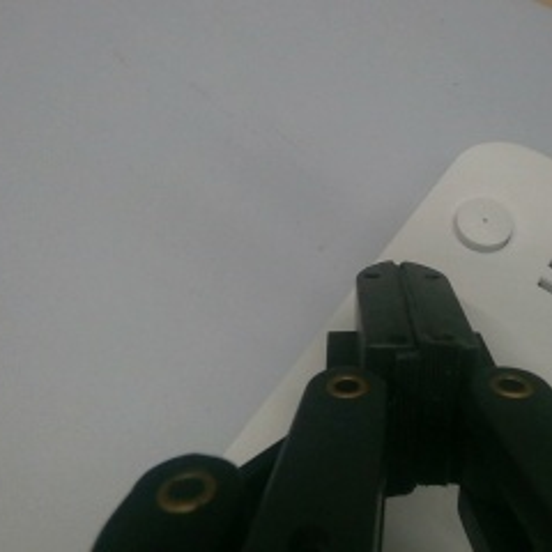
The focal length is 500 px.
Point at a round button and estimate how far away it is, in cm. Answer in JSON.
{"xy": [484, 219], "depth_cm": 12.5}
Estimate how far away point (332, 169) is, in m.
0.173
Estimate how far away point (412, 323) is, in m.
0.077
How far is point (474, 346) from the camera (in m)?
0.072
